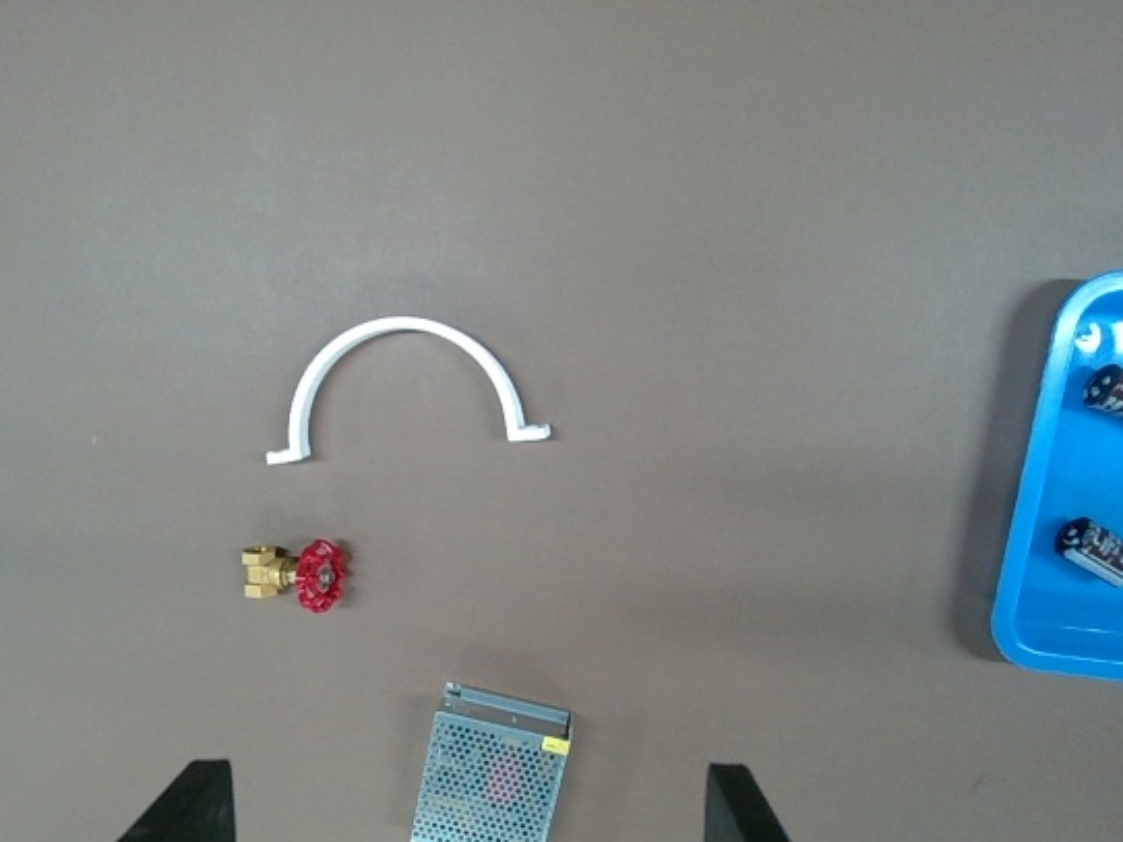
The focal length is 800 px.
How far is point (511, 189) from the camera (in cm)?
54.3
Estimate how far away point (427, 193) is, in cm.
54.7
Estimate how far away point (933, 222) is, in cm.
52.4
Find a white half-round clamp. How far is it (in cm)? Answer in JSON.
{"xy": [298, 418], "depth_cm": 55.8}
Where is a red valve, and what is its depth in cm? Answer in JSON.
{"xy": [321, 563], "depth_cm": 56.5}
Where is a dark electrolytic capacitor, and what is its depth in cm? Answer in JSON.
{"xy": [1084, 543], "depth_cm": 52.1}
